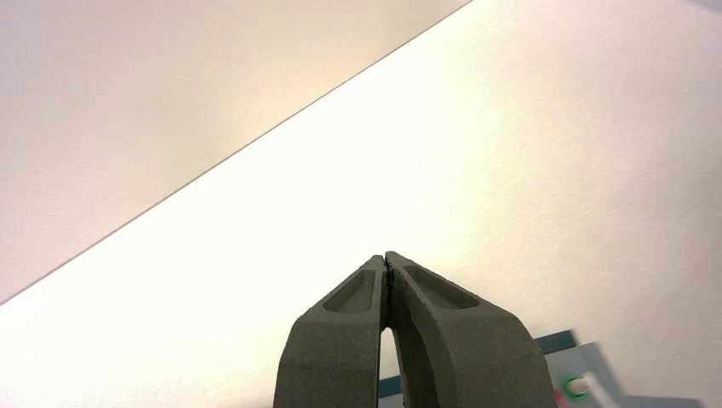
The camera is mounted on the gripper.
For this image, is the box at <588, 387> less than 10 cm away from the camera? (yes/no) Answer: no
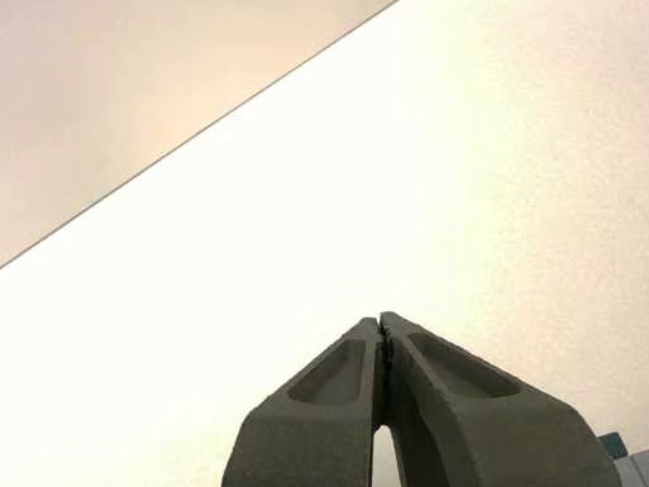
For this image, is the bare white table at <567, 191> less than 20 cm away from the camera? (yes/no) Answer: no
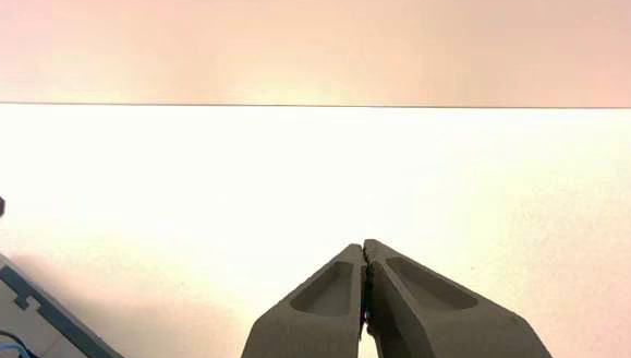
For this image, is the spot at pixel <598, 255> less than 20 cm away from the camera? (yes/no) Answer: no
